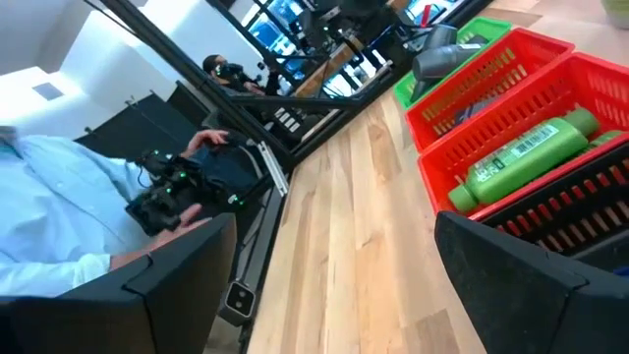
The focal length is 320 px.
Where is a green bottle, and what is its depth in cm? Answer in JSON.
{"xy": [553, 142], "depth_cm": 22.4}
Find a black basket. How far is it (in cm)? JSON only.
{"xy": [571, 215], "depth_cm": 20.1}
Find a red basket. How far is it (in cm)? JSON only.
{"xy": [525, 50], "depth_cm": 34.5}
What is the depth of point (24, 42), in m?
3.16
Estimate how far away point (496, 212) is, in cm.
21.0
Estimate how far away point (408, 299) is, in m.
0.29
